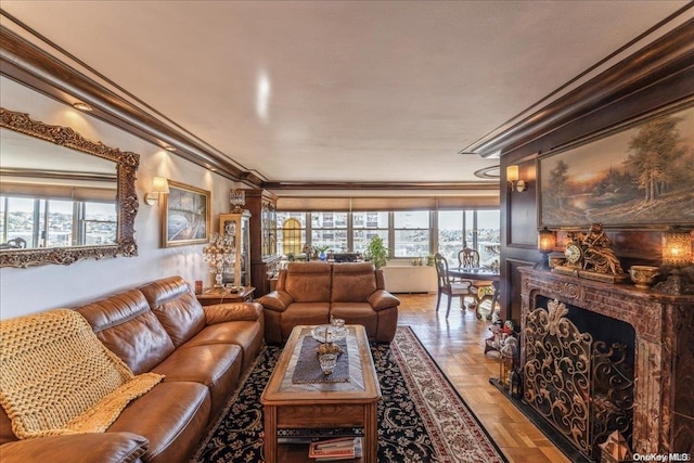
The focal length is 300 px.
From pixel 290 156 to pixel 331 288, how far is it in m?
1.91

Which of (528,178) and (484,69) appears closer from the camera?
(484,69)

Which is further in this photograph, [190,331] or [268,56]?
[190,331]

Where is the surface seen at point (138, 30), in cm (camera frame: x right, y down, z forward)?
(-103, -99, 149)

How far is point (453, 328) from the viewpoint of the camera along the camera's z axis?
439cm

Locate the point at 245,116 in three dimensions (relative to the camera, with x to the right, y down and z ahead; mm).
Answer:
(-882, -999, 2629)

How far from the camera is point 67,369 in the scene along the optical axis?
1658mm

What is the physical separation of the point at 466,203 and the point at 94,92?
21.3 ft

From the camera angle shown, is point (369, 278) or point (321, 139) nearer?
point (321, 139)

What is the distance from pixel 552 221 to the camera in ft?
8.33

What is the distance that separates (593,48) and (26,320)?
3.40m

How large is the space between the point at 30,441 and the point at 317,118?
258 centimetres

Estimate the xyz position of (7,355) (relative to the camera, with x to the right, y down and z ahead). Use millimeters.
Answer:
(-1651, 601, 1469)

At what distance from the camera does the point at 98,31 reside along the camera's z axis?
1.50 meters

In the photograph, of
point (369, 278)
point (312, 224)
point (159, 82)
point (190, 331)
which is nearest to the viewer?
point (159, 82)

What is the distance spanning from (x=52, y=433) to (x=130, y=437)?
1.40 feet

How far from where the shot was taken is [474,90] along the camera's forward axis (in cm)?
213

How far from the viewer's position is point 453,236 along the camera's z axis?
7094mm

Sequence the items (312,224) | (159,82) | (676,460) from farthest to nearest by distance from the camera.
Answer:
(312,224) > (159,82) > (676,460)

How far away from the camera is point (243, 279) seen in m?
4.75

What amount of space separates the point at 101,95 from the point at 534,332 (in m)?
3.67

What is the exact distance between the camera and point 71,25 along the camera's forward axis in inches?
57.5

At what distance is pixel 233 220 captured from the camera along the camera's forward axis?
4.59 meters
